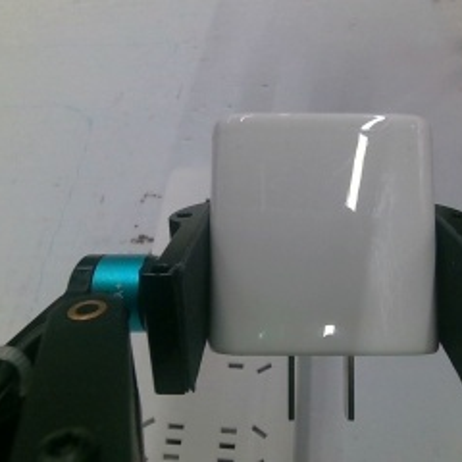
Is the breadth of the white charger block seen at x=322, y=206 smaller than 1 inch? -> No.
